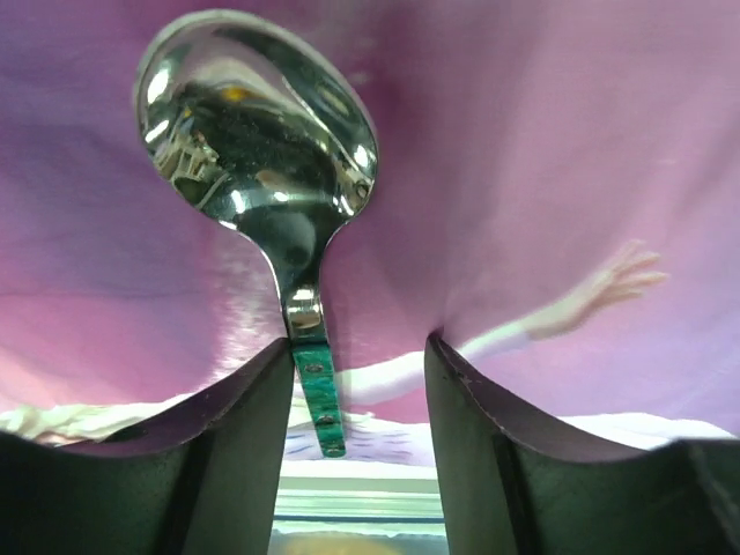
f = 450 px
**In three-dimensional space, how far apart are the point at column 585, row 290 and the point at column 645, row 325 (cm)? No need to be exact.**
around 3 cm

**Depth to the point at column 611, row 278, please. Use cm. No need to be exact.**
around 12 cm

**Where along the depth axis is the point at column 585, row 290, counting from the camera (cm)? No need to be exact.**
around 12 cm

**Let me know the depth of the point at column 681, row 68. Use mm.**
around 74 mm

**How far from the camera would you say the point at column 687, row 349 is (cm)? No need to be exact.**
around 14 cm

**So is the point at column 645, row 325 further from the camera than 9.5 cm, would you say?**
yep

